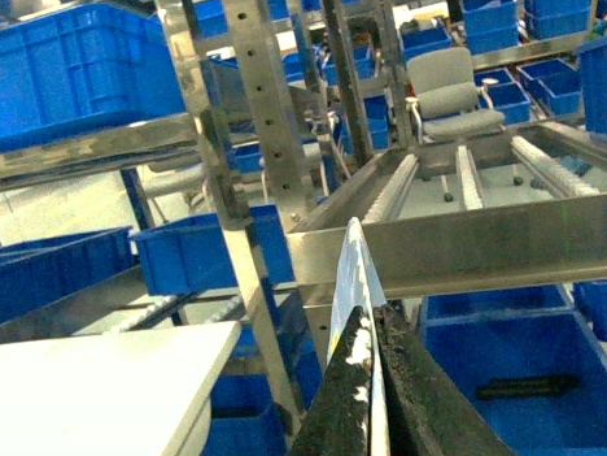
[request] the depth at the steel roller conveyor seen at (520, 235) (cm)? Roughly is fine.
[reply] Approximately 59 cm
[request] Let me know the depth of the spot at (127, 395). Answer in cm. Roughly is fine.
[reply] Approximately 73 cm
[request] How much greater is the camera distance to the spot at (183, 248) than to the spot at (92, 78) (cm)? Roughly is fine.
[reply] Approximately 55 cm
